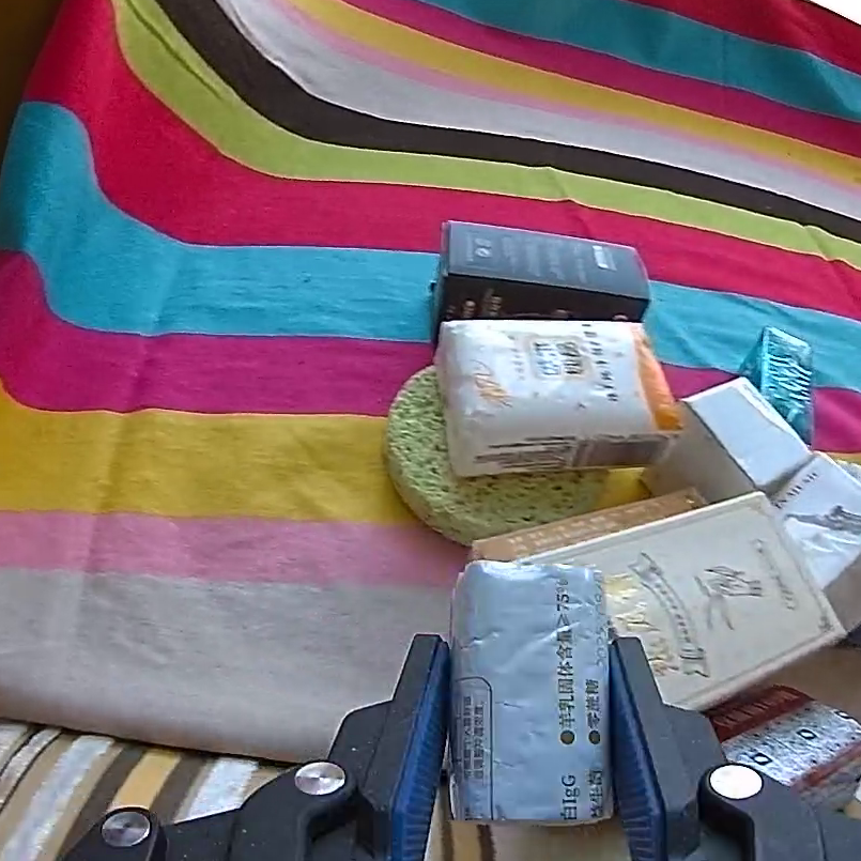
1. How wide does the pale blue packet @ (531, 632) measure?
about 0.025 m
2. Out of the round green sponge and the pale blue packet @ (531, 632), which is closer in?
the pale blue packet
